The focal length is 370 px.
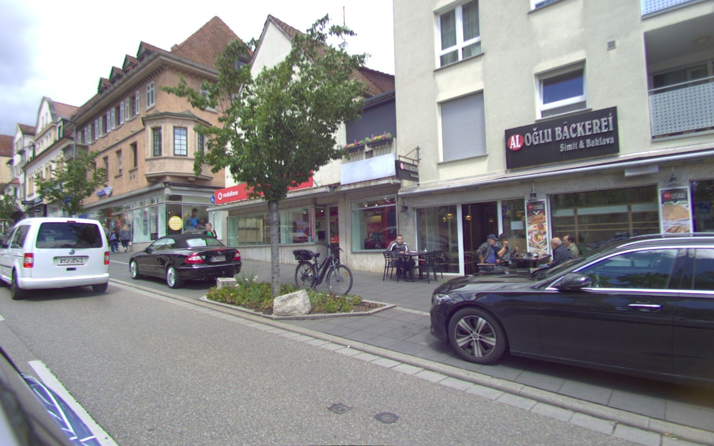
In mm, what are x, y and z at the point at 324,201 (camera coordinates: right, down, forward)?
(-1031, -768, 14209)

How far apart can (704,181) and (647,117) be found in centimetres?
162

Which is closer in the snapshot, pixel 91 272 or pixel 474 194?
pixel 91 272

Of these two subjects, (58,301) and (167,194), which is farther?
(167,194)

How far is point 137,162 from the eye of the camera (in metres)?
22.5

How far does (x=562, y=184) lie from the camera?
29.0 ft

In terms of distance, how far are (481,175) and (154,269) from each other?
10.3 meters

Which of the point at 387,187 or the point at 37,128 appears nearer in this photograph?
the point at 387,187

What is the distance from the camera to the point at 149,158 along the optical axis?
2024cm

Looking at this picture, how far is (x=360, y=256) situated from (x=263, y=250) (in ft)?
18.4

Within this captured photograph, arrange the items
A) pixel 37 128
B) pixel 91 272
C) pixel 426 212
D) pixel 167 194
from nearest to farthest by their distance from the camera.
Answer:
1. pixel 91 272
2. pixel 426 212
3. pixel 167 194
4. pixel 37 128

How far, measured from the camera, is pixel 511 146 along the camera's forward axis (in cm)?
946

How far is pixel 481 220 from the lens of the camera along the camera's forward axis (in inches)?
630

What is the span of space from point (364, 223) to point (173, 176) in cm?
1185

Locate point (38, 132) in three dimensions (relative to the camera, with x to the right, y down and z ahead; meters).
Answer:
(-33.32, -9.23, 39.44)

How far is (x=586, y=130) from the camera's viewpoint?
8.43 metres

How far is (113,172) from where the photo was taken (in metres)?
24.9

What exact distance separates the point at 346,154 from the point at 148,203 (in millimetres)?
18424

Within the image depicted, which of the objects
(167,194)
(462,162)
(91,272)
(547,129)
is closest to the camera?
(91,272)

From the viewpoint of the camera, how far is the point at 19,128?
46051 millimetres

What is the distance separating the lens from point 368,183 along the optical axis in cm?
1190

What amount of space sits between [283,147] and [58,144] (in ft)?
118

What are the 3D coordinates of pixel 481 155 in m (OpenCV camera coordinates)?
(3.54, -1.76, 10.11)
